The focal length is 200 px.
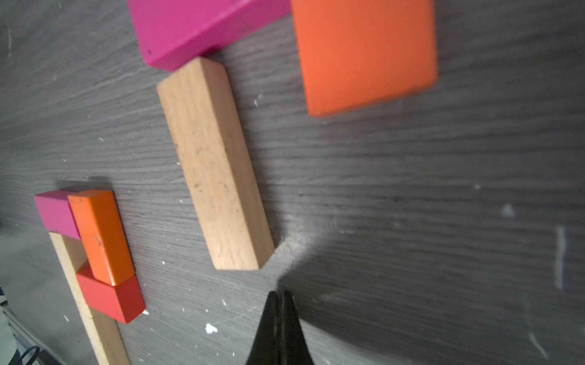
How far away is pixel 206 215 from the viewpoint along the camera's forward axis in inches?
3.22

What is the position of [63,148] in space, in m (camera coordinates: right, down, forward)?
(-0.161, -0.025, 0.151)

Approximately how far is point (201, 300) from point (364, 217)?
0.357 feet

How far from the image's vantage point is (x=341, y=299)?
83 millimetres

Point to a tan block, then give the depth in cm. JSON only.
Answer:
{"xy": [215, 165], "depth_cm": 7.3}

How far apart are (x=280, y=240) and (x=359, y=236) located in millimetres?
33

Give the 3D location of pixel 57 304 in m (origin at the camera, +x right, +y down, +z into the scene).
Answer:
(-0.288, 0.144, 0.261)

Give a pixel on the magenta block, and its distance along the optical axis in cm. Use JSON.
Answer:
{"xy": [203, 28], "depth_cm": 6.3}

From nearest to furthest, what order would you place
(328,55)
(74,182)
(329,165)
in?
(328,55) < (329,165) < (74,182)

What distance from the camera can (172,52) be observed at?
0.234 ft

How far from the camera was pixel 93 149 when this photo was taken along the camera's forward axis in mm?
134

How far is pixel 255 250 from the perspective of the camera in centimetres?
7.6

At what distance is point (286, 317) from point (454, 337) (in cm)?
5.6

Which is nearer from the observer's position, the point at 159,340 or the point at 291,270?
the point at 291,270

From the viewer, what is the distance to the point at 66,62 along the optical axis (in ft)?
0.402

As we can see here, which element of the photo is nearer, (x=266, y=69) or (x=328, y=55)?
(x=328, y=55)

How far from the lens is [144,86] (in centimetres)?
10.0

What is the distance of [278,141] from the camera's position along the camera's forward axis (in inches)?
3.04

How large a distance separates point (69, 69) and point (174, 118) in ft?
0.353
